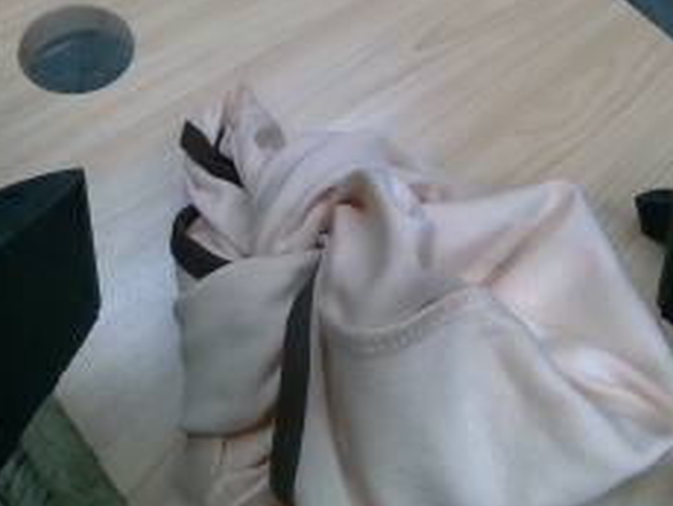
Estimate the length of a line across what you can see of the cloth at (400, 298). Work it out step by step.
Physical size ≈ 14.2 cm
Edges: (179, 298), (639, 298)
Apparent size = 639 − 179 = 460 px
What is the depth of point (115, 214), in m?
0.25
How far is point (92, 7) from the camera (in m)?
0.29
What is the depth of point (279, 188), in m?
0.19
